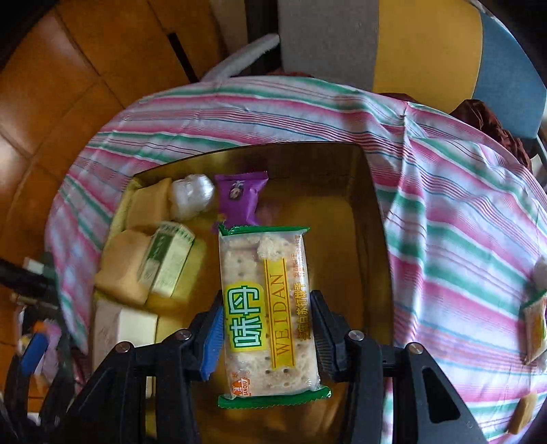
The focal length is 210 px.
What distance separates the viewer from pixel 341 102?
263mm

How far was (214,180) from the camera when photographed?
0.726 ft

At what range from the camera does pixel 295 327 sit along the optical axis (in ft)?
0.321

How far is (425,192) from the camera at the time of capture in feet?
0.628

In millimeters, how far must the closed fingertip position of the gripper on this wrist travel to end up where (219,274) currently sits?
90

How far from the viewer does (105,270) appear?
177 mm

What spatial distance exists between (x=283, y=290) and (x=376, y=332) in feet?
0.329

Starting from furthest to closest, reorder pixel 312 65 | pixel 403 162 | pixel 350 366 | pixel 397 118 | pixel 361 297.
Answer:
1. pixel 312 65
2. pixel 397 118
3. pixel 403 162
4. pixel 361 297
5. pixel 350 366

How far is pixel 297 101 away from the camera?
0.281 metres

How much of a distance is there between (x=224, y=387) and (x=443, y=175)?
355mm

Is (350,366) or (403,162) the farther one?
(403,162)

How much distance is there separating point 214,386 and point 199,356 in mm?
141

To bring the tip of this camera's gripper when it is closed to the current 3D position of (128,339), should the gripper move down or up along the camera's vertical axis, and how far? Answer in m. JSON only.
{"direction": "down", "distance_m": 0.056}

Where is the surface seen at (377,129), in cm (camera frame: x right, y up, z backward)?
(14.1, 14.1, -21.9)

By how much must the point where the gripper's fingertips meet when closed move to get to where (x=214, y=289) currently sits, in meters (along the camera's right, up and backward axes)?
(-0.055, -0.014, -0.070)

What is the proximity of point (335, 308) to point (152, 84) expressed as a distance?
1073mm

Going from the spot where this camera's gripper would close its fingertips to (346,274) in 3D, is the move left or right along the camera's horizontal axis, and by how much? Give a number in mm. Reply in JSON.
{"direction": "right", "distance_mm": 69}

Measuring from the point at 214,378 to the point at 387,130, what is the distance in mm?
354

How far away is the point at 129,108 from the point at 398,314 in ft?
2.599

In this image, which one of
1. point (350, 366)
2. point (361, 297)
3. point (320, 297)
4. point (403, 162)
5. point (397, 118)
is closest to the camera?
point (350, 366)

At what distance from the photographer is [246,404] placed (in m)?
0.079

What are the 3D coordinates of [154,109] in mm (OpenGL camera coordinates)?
(-283, 319, -388)

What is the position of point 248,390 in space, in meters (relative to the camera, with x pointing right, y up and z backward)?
(-0.010, -0.075, -0.083)

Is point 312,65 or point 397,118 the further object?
point 312,65

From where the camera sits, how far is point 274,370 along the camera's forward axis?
0.288ft

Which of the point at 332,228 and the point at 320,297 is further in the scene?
the point at 332,228

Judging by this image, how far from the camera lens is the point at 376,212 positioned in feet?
0.508
